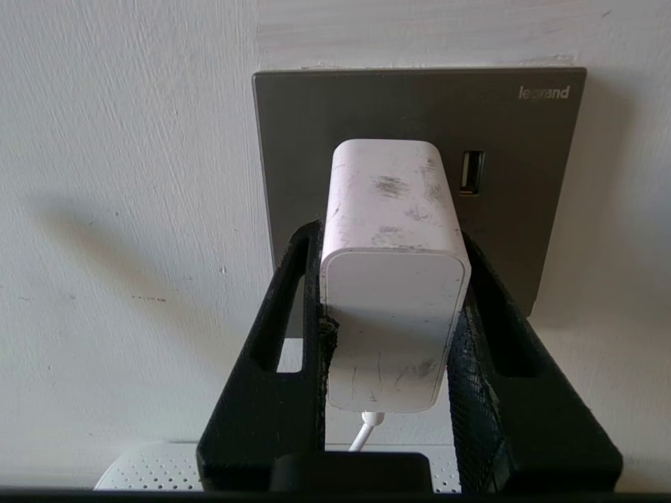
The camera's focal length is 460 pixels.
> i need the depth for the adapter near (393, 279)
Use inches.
Roughly 3.5in
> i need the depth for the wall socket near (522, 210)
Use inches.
Roughly 5.1in
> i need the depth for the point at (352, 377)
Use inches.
Roughly 4.2in
